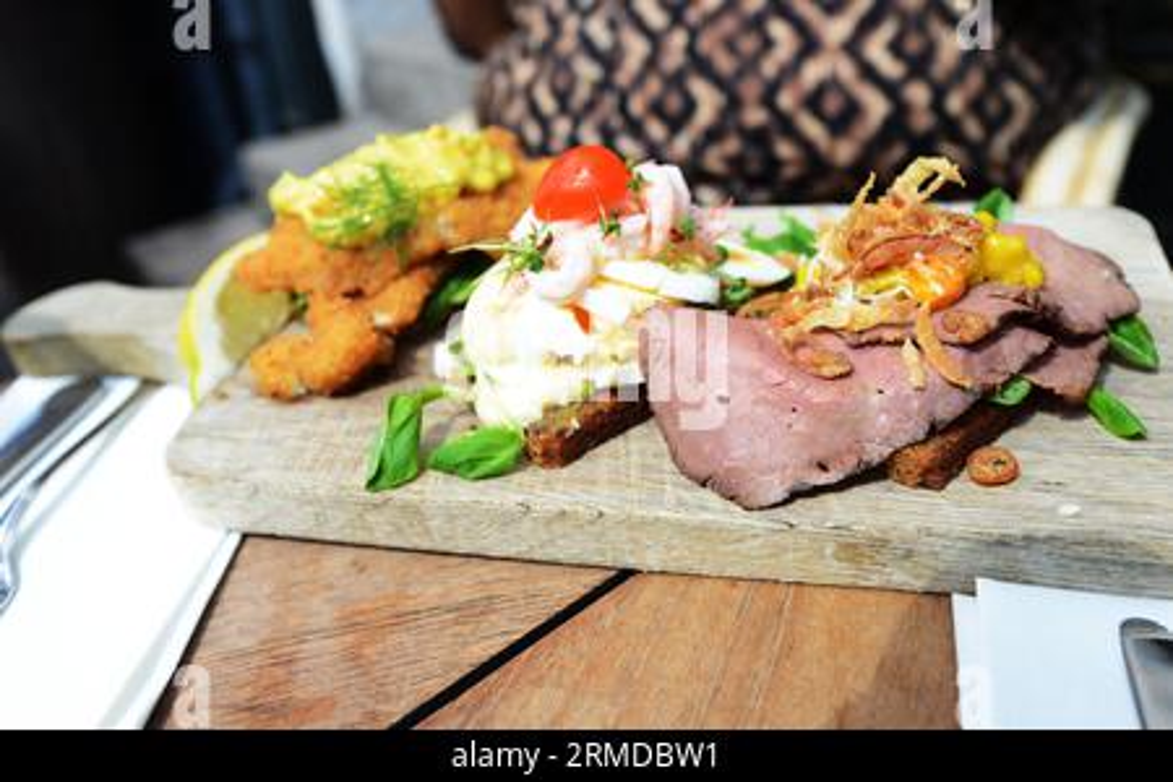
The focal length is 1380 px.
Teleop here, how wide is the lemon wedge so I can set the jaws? Something like 2.8 centimeters.
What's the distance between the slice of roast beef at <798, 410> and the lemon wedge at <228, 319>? Somewhere around 20.0 centimeters.
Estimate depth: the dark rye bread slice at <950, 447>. Roughly 35.1 centimeters.
